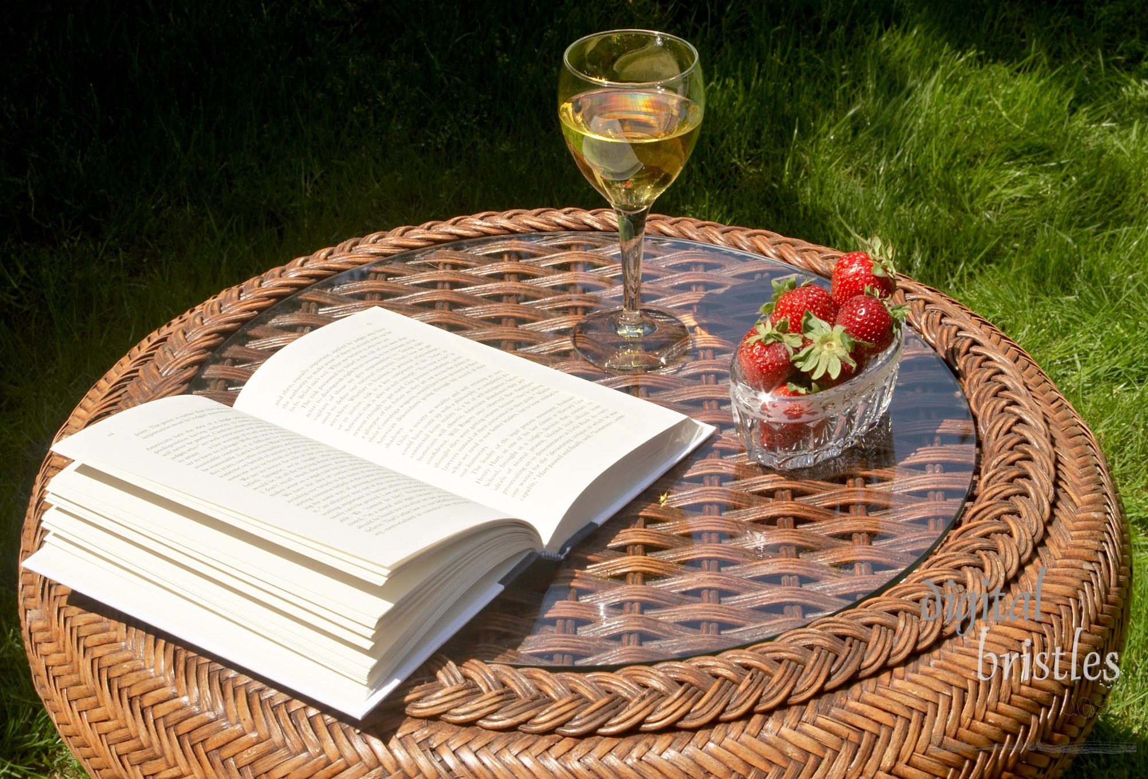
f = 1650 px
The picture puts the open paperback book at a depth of 30.8 in.
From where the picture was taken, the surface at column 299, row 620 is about 30.1 in away.
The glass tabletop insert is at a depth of 34.3 in.
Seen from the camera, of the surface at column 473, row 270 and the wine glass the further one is the surface at column 473, row 270.
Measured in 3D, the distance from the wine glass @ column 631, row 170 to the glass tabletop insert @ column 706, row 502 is 7.5 in.
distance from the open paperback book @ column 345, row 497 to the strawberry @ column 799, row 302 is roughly 10.3 in
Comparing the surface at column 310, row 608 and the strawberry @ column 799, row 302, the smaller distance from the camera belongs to the surface at column 310, row 608.
